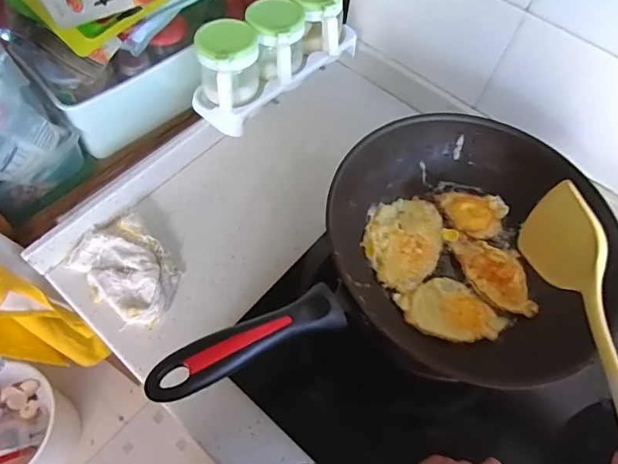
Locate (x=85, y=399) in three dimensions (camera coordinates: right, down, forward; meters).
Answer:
(-0.590, 0.440, 1.206)

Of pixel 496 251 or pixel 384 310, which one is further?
pixel 496 251

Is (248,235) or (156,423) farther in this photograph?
(156,423)

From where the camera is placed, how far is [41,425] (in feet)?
3.30

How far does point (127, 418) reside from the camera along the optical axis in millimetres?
1244

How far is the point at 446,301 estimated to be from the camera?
504 millimetres

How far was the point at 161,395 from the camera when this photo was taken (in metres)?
0.35

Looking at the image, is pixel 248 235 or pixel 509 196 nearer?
pixel 509 196

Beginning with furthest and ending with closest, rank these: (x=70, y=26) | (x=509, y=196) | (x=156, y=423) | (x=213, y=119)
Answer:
1. (x=156, y=423)
2. (x=213, y=119)
3. (x=509, y=196)
4. (x=70, y=26)

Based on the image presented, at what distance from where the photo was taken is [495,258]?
1.756 ft

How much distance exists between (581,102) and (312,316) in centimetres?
48.4

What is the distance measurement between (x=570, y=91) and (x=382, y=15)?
0.30 metres

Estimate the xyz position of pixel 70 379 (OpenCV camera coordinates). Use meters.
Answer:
(-0.624, 0.384, 1.190)

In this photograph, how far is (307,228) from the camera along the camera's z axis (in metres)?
0.63

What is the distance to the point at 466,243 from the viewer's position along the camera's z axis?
21.56 inches

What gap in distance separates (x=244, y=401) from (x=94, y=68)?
1.390ft

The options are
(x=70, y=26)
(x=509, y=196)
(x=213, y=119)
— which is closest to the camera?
(x=70, y=26)

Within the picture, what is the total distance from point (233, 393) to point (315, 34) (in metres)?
0.52

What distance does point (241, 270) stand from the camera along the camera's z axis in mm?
609

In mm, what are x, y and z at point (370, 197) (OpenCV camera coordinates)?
(74, -43, 555)

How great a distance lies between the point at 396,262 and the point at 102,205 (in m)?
0.38

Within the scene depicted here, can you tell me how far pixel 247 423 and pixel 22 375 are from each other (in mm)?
815

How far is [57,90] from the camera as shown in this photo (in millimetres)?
560
